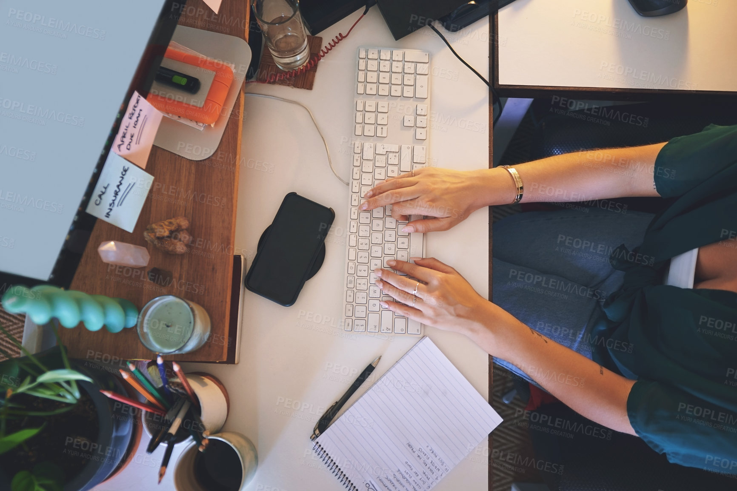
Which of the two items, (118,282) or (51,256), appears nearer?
(51,256)

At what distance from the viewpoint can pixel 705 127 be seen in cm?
87

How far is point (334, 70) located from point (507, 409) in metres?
1.25

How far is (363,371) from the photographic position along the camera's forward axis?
0.77m

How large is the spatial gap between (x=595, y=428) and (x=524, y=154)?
0.82 metres

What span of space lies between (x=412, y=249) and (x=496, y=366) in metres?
0.76

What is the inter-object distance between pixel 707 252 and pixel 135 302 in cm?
108

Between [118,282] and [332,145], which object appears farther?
[332,145]

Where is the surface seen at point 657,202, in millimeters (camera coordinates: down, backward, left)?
(-108, -1021, -727)

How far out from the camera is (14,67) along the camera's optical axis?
1.55ft

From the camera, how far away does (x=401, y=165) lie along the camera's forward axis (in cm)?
84

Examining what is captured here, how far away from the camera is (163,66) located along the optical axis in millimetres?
752

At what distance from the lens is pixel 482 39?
0.89m

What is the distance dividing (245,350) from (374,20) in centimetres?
75

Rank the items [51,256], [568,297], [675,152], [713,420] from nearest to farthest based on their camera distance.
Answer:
1. [51,256]
2. [713,420]
3. [675,152]
4. [568,297]

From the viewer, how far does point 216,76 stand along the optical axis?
758mm

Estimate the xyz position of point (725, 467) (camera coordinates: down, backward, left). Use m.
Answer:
(0.38, -0.70, -0.62)

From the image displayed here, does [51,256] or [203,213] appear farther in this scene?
[203,213]

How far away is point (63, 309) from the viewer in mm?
539

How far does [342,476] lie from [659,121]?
3.49ft

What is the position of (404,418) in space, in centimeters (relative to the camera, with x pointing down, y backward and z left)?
(32, -75, -7)

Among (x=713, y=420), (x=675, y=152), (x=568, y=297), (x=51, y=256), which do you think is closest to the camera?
(x=51, y=256)

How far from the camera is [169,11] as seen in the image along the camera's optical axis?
1.89 feet
